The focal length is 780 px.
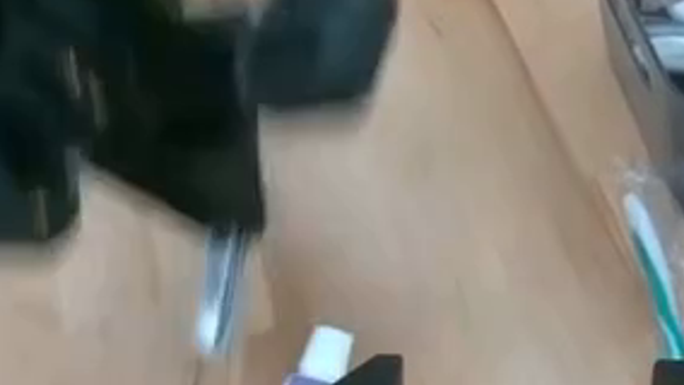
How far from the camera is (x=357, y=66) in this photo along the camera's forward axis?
0.693ft

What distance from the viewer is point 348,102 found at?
0.707 feet

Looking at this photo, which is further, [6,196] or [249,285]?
[249,285]

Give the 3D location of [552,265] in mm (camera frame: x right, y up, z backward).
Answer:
(82, -28, -295)

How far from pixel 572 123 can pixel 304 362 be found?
0.494 feet

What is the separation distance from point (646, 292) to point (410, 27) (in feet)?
0.595

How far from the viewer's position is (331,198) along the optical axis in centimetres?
34.7

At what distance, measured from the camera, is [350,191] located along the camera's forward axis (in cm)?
34.6

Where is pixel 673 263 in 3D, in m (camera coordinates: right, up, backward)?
(0.125, -0.026, -0.279)

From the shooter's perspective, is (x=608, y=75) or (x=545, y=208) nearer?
(x=545, y=208)

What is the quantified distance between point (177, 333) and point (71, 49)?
154 mm

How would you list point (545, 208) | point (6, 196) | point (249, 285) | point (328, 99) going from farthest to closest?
point (249, 285) > point (545, 208) > point (328, 99) > point (6, 196)

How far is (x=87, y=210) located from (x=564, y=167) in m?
0.221

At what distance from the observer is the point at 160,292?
1.142 feet

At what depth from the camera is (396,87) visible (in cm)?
37.1

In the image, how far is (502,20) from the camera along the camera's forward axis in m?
0.375

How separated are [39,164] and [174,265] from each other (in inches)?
6.31

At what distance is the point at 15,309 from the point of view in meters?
0.368

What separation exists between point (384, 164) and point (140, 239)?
0.114 m

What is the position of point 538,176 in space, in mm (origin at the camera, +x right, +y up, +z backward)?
(82, 7, -319)

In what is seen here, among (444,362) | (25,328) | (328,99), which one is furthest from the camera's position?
(25,328)

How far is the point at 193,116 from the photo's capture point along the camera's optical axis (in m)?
0.244

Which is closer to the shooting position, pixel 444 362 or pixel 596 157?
pixel 444 362
